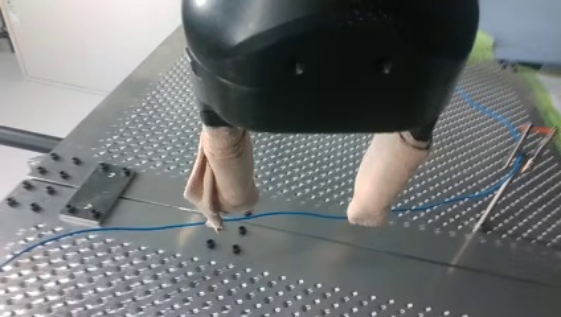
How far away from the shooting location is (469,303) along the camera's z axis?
449 millimetres

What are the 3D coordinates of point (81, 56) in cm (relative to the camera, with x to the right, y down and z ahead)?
(-87.6, -49.5, 173.6)

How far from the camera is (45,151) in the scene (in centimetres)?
61.4

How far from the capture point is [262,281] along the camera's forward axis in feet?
1.43

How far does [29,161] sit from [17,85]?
1.55 meters

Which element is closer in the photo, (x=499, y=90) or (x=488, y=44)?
(x=499, y=90)

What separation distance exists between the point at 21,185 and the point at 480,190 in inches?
24.78

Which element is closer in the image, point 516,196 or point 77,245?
point 77,245

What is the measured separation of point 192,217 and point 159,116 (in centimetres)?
22.9

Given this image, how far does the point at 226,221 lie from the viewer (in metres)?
0.50

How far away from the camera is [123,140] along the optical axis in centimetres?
59.2

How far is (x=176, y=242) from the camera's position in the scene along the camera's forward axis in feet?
1.52

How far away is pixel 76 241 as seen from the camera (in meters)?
0.45

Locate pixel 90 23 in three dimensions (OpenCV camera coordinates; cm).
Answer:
(-78.3, -59.6, 162.4)

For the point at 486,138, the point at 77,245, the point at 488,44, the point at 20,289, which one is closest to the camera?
the point at 20,289

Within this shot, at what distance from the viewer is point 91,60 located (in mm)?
1739

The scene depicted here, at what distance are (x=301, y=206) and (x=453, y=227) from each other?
8.08 inches

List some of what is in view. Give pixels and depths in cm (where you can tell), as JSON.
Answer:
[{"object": "thin blue cable", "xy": [311, 213]}, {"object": "slim post", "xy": [488, 210], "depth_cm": 52.6}]
